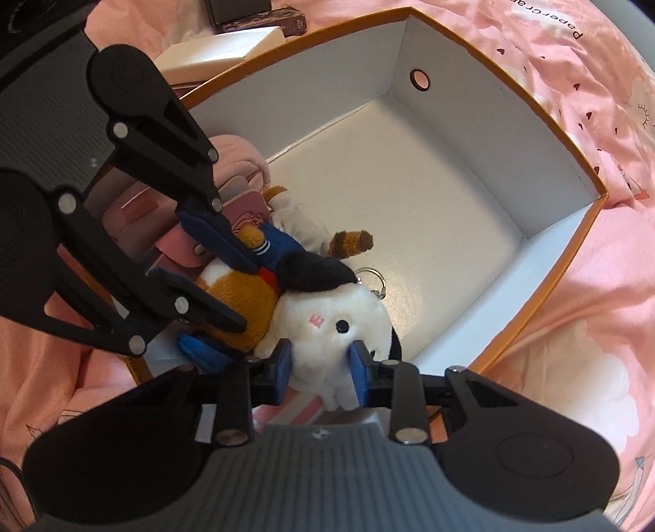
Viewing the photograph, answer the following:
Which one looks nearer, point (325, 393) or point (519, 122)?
point (325, 393)

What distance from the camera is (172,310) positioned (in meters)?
0.12

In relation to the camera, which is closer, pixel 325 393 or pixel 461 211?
pixel 325 393

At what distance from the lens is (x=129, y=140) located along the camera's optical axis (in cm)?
10.3

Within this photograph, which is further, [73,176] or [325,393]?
[325,393]

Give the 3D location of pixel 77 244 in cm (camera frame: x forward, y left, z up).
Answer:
(8.5, 8.9, 1.1)

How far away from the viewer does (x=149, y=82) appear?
11.0 cm

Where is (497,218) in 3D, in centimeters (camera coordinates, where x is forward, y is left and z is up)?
(25.4, -16.7, 5.4)

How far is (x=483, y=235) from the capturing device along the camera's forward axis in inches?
9.89

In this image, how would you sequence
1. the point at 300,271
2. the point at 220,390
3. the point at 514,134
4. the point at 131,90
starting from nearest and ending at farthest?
the point at 220,390 < the point at 131,90 < the point at 300,271 < the point at 514,134

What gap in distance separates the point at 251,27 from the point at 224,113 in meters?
0.17

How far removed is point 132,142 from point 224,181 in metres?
0.08

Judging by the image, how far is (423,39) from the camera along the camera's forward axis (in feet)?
0.63

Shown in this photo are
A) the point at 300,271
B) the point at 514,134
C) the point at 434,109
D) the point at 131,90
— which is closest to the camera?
the point at 131,90

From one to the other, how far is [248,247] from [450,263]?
0.17 metres

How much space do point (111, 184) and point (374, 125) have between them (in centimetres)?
23.8

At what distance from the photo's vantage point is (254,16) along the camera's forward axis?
10.19 inches

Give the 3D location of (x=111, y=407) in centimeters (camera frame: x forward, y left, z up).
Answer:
(5.6, 5.1, -3.2)

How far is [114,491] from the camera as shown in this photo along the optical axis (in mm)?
32

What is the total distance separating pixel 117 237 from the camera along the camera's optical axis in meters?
0.16

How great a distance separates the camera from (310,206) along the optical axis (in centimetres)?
25.6

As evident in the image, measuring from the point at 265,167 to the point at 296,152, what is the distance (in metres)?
0.07

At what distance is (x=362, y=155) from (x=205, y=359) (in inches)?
8.54
